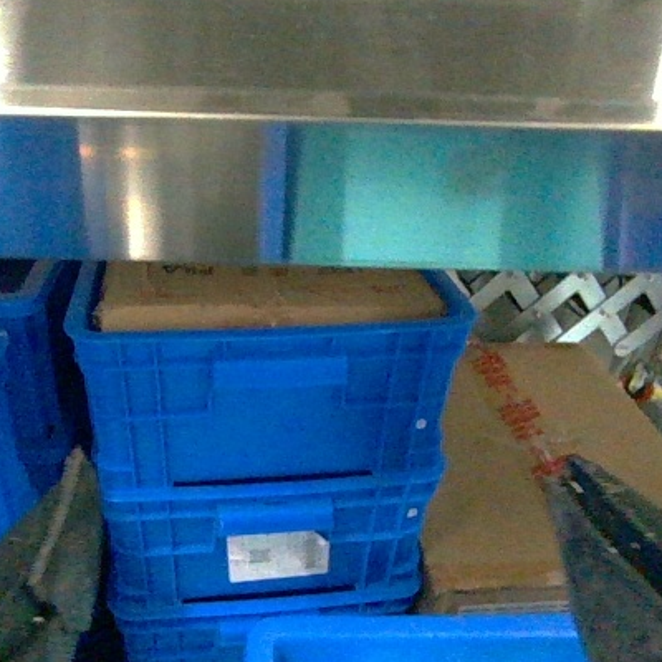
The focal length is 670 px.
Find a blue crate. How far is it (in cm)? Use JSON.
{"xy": [192, 406], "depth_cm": 53.7}
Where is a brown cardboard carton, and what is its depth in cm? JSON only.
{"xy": [148, 297], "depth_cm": 54.5}
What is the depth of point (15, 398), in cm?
56.4
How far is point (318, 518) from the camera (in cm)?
59.4
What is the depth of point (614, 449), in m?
0.853
